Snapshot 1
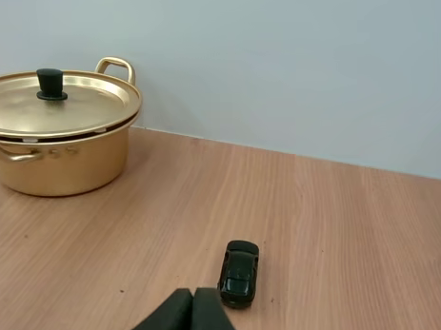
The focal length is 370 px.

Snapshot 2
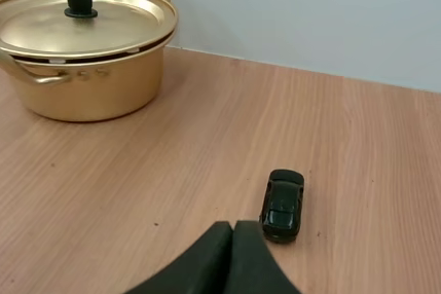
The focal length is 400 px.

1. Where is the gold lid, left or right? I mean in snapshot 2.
Left
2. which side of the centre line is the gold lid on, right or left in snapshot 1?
Left
